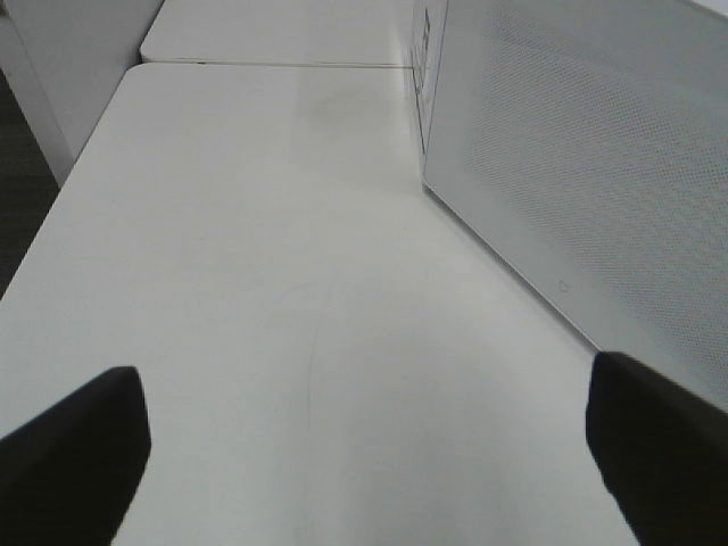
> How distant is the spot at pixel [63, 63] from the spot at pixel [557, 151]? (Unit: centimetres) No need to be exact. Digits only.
45
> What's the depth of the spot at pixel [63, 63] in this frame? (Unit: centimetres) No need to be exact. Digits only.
53
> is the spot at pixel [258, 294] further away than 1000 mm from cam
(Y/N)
N
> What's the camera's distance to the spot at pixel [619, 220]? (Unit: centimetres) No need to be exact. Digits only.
36
